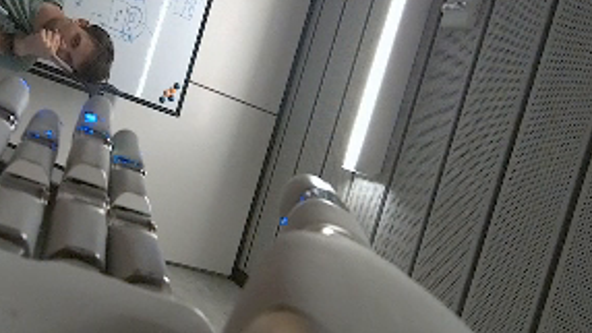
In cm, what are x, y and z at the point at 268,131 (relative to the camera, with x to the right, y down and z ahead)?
(-16.4, -17.3, 245.6)

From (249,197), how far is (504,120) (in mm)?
1228

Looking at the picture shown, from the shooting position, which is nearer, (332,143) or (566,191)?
(566,191)

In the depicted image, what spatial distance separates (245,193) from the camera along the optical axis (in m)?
2.437

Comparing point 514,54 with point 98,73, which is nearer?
point 98,73

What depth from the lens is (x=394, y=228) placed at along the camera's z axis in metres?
1.798

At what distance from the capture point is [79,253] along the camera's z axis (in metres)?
0.091

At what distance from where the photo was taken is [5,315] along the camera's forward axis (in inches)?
2.13

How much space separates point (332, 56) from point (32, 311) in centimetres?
228.1

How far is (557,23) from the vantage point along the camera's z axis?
5.131 feet

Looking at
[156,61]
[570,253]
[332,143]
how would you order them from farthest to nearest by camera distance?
1. [332,143]
2. [156,61]
3. [570,253]

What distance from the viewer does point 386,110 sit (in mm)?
1882

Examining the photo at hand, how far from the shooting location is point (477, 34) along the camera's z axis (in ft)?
5.727

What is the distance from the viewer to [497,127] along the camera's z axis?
1619 millimetres

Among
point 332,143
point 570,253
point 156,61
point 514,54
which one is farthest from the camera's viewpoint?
point 332,143

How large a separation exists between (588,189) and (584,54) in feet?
1.131

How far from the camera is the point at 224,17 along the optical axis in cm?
224.1

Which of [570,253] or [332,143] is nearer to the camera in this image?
[570,253]

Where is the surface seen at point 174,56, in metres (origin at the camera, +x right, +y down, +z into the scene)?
(-0.527, -0.444, 1.925)

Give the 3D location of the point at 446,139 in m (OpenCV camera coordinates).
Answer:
(0.468, -0.087, 1.738)

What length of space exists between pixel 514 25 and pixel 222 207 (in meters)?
1.393

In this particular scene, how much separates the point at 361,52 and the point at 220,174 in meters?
0.845

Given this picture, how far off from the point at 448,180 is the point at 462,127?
168 millimetres
